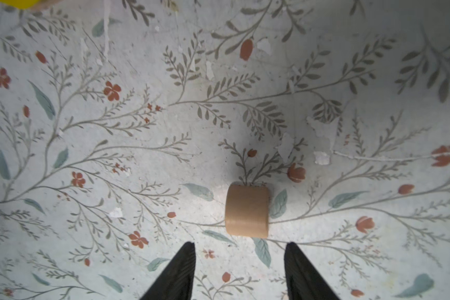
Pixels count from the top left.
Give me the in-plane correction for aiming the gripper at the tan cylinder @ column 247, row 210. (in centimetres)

0.6 cm to the right / 0.2 cm up

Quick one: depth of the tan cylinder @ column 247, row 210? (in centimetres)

~11.7 cm

